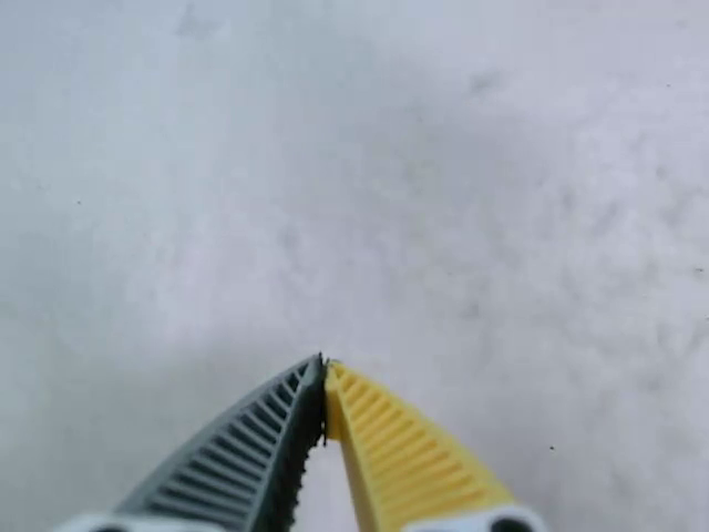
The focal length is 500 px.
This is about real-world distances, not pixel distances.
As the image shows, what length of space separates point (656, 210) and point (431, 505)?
0.556ft

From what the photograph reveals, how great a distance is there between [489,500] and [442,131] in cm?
16.9

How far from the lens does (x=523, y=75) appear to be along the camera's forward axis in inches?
9.15

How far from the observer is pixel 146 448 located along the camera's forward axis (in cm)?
16.3

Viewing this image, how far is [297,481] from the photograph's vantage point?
3.81 inches

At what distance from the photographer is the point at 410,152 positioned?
0.215 m

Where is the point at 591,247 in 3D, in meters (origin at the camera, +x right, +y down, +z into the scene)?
(0.090, -0.008, 0.192)

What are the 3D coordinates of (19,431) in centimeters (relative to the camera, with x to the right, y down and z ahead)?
(-11.2, 5.5, 16.6)

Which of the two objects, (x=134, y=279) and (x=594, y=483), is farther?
(x=134, y=279)

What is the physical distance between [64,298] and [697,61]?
29.4 cm

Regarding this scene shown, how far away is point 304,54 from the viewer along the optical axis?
9.54 inches

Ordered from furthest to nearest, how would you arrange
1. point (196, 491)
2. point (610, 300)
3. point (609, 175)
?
point (609, 175) > point (610, 300) > point (196, 491)

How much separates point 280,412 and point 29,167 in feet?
0.600

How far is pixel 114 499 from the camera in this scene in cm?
15.6

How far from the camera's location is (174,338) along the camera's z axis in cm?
18.0

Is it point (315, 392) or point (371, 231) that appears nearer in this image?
point (315, 392)

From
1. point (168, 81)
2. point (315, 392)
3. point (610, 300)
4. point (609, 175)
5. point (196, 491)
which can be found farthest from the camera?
point (168, 81)

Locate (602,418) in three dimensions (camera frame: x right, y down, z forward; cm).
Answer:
(8.0, 4.9, 16.4)

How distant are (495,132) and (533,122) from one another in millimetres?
18

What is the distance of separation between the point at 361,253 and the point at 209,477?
0.118 m

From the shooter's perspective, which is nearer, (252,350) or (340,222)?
(252,350)

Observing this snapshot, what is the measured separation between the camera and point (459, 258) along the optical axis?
0.191 meters

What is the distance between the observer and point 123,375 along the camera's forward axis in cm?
17.4
